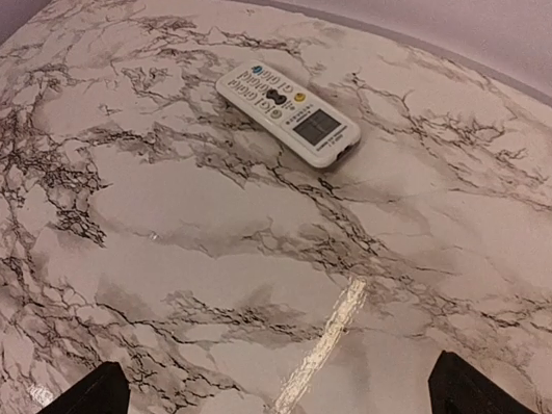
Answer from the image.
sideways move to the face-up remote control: Right: 1.3 centimetres.
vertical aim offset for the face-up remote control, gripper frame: Up: 3.0 centimetres.
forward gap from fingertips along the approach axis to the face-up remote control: 21.0 centimetres.
